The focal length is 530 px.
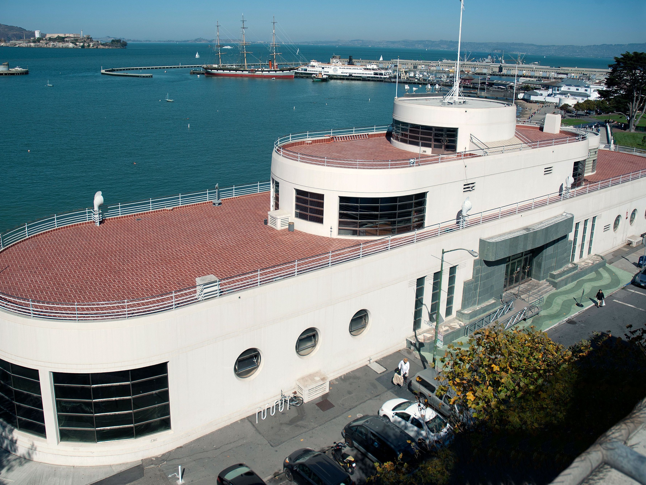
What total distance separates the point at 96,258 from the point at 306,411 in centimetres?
1225

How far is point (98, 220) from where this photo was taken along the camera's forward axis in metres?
30.2

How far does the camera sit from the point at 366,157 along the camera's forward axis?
112ft

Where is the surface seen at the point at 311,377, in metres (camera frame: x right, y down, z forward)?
(-0.55, 6.36, 25.10)

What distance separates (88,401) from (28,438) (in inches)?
129

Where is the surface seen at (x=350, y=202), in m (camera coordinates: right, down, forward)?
(1.50, -2.20, 29.11)

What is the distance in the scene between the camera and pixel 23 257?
25351 millimetres

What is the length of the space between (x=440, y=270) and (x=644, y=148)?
5934cm

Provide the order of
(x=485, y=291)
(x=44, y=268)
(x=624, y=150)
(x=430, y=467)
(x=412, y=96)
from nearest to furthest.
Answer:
(x=430, y=467)
(x=44, y=268)
(x=485, y=291)
(x=412, y=96)
(x=624, y=150)

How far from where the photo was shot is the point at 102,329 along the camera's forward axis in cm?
1939

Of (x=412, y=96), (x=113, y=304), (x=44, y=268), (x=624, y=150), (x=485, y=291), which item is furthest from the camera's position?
(x=624, y=150)

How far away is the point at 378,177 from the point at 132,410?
16441 millimetres

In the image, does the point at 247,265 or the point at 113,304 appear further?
the point at 247,265

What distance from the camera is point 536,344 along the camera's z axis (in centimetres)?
1696

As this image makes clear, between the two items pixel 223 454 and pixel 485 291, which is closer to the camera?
pixel 223 454

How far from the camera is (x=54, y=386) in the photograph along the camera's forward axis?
2000 centimetres

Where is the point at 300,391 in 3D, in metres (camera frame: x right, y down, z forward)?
(-1.02, 6.87, 24.48)

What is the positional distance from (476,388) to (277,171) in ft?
63.4

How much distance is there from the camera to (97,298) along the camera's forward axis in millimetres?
21340

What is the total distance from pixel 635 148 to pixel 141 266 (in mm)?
54131

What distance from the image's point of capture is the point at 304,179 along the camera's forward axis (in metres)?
29.7

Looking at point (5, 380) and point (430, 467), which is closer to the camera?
point (430, 467)

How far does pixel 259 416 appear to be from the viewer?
2352 cm
